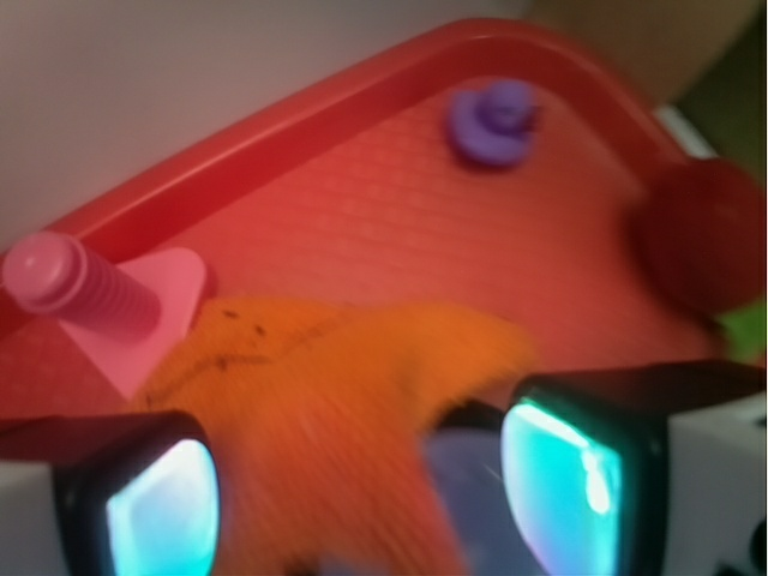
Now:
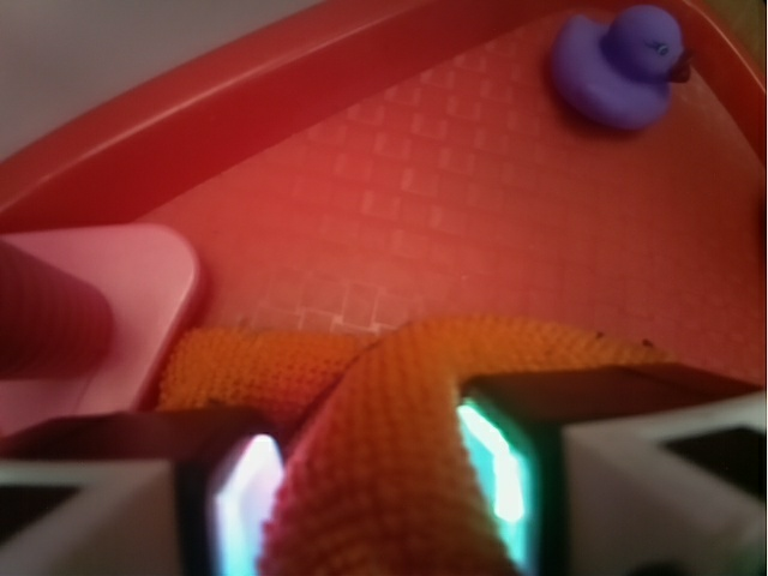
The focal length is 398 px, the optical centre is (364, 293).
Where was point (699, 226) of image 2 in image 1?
[561, 229]
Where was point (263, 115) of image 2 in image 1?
[254, 169]
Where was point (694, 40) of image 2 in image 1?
[569, 91]
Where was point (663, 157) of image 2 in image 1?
[534, 182]
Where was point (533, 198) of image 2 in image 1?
[434, 215]
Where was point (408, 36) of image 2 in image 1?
[347, 113]
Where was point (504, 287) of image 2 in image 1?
[413, 274]
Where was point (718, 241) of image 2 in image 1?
[577, 239]
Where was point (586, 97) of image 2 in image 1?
[467, 147]
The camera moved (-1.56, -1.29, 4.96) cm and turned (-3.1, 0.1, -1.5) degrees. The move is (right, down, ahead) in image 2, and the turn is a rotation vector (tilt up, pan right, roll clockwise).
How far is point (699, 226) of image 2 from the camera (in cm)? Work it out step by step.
Same point in image 1: (561, 229)
Lens distortion: too large to triangulate
Depth by eye: about 10.4 cm
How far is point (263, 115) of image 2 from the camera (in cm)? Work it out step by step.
Same point in image 1: (254, 169)
Lens distortion: small
Corrected for the turn = (254, 169) rotated by (3.1, -0.1, 1.5) degrees = (255, 142)
Shift in y = 142 - 115 = 27 px
Pixels from centre = 142 - 293 = -151 px
Depth = (focal length * move down - pixels from centre * move ahead) / shift = (398 * (-1.29) - (-151) * 4.96) / 27 = (-513.42 - (-748.96)) / 27 = 235.54 / 27 = 8.7 cm
